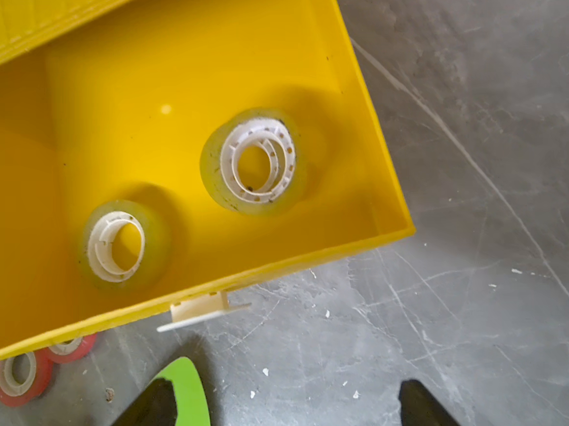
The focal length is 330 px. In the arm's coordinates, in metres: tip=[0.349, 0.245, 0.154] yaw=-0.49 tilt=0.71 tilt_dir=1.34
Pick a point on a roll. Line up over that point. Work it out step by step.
Roll: at (265, 130)
Going straight down, the gripper lands at: (324, 333)
Offset right in the image ~ -0.016 m
Offset up in the image ~ 0.098 m
Image right, in the arm's axes = (cos(yaw), sin(yaw)) = (cos(-0.49), sin(-0.49)) = (0.882, -0.471)
Image up, in the arm's axes = (-sin(yaw), cos(yaw)) = (0.471, 0.882)
Move = offset right * image right + offset up * image up = -0.016 * (0.882, -0.471) + 0.098 * (0.471, 0.882) = (0.032, 0.094) m
New position = tip + move = (0.349, 0.245) + (0.032, 0.094) = (0.381, 0.339) m
Distance to move = sqrt(0.032**2 + 0.094**2) = 0.099 m
Lined up before the move (within 0.02 m)? 0.099 >= 0.02, so no
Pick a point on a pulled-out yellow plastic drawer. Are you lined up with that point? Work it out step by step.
Pulled-out yellow plastic drawer: at (86, 124)
Going straight down, the gripper lands at: (324, 333)
Offset right in the image ~ -0.138 m
Offset up in the image ~ 0.121 m
Image right, in the arm's axes = (cos(yaw), sin(yaw)) = (cos(-0.49), sin(-0.49)) = (0.882, -0.471)
Image up, in the arm's axes = (-sin(yaw), cos(yaw)) = (0.471, 0.882)
Move = offset right * image right + offset up * image up = -0.138 * (0.882, -0.471) + 0.121 * (0.471, 0.882) = (-0.065, 0.172) m
New position = tip + move = (0.349, 0.245) + (-0.065, 0.172) = (0.284, 0.417) m
Distance to move = sqrt((-0.065)**2 + 0.172**2) = 0.184 m
Lined up (within 0.02 m)? 0.184 >= 0.02, so no
